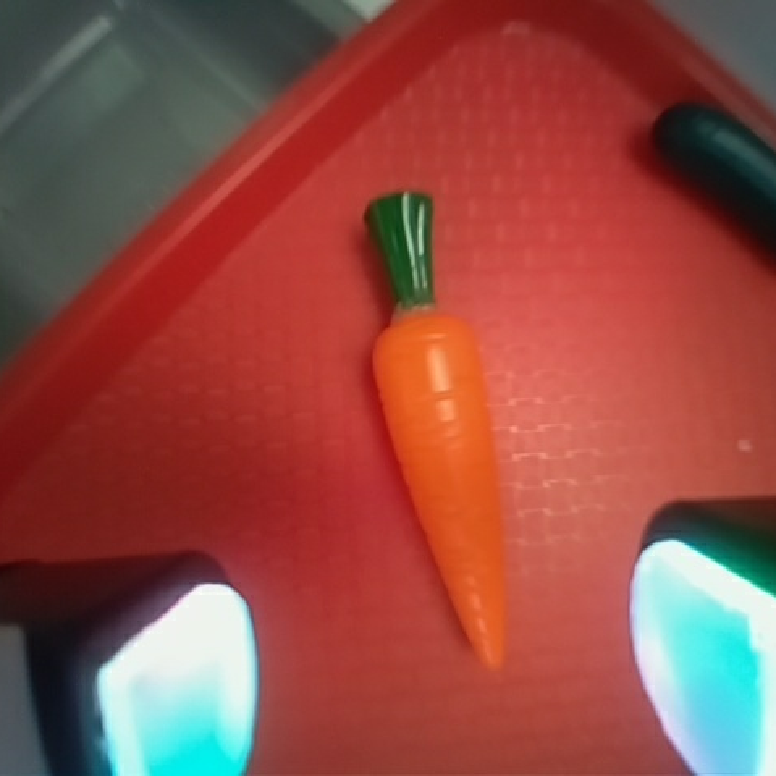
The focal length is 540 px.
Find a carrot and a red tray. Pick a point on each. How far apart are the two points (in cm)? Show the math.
Carrot: pixel (445, 469), depth ≈ 13.1 cm
Red tray: pixel (151, 243), depth ≈ 13.0 cm
Difference across the image ≈ 9.3 cm
Depth difference = 13.1 - 13.0 = 0.1 cm
Total distance = √(difference across the image² + depth difference²) = √(9.3² + 0.1²) = 9.3 cm
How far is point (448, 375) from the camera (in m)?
0.133
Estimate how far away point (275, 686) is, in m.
0.140
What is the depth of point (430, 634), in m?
0.146
